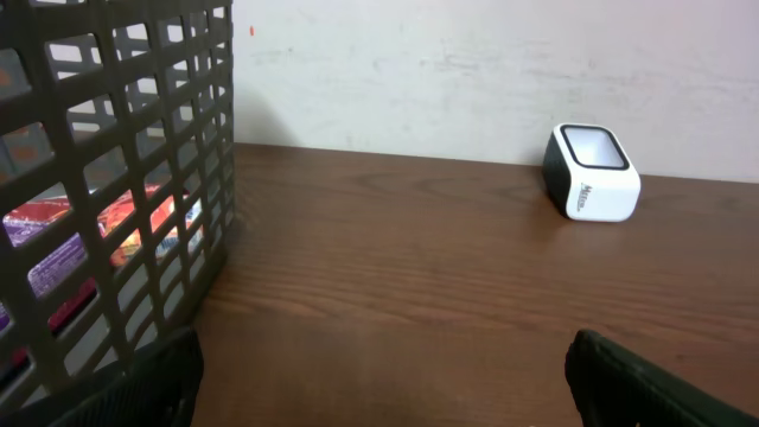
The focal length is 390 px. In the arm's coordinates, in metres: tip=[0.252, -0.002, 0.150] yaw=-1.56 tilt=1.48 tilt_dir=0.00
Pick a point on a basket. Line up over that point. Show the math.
Basket: at (80, 161)
Spot straight below the gripper: below the image
Gap right in the image ≈ -0.112 m
Gap up in the image ≈ 0.066 m
Image right, in the arm's axes = (cos(yaw), sin(yaw)) = (cos(-1.56), sin(-1.56)) = (0.011, -1.000)
Image up, in the arm's axes = (-sin(yaw), cos(yaw)) = (1.000, 0.011)
Move = gap right × image right + gap up × image up = -0.112 × (0.011, -1.000) + 0.066 × (1.000, 0.011) = (0.065, 0.113) m
New position = tip + move = (0.252, -0.002) + (0.065, 0.113) = (0.317, 0.111) m
Length of the move = √(0.065² + 0.113²) = 0.130 m
Lined up already (within 0.02 m)? 0.130 ≥ 0.02, so no
